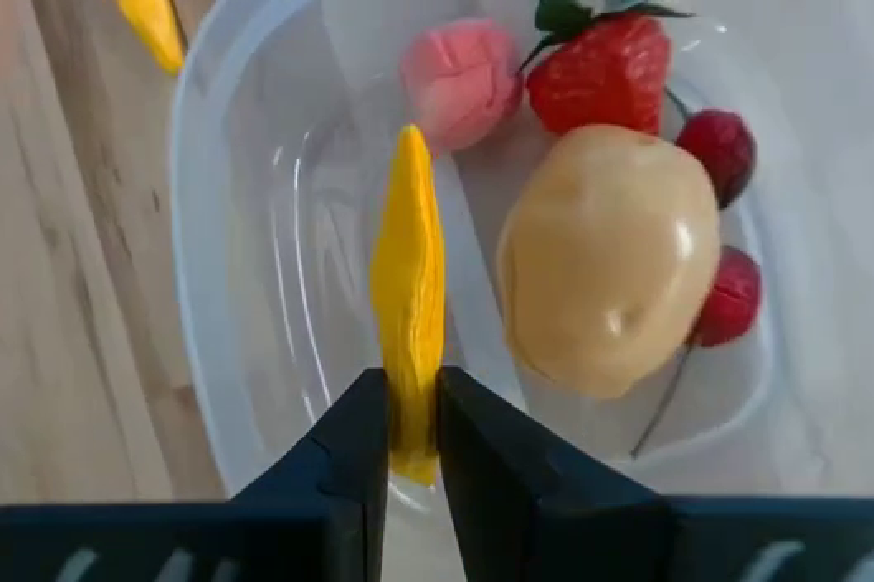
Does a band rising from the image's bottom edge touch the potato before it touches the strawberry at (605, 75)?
yes

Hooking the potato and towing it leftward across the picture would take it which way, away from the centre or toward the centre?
toward the centre

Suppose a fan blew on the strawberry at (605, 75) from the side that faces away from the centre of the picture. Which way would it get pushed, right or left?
left

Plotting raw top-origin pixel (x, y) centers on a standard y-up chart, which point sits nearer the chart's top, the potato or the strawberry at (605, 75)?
the potato

